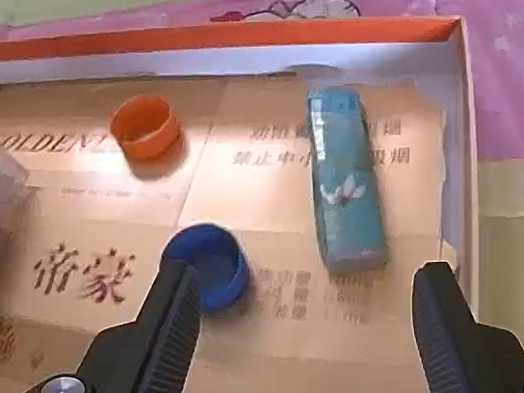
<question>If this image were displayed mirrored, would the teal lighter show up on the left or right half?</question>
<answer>Left.</answer>
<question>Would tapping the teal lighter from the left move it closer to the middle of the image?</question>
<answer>No.</answer>
